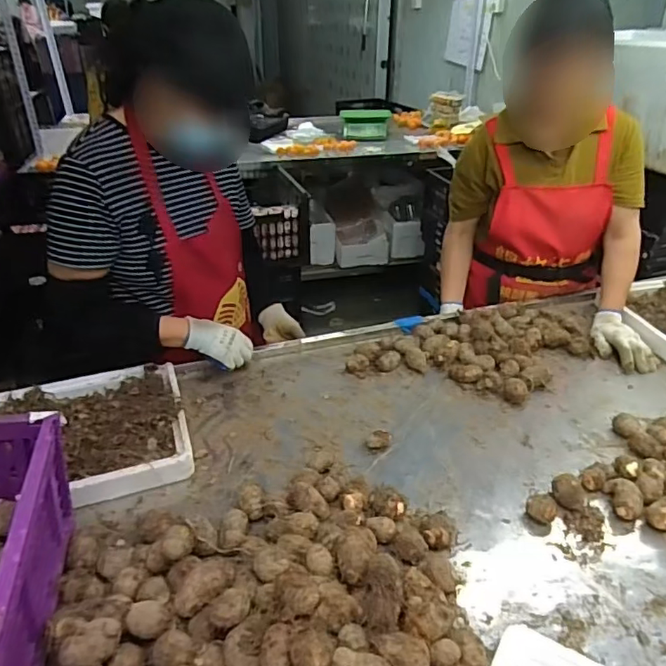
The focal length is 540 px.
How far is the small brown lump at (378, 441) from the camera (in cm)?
95.7
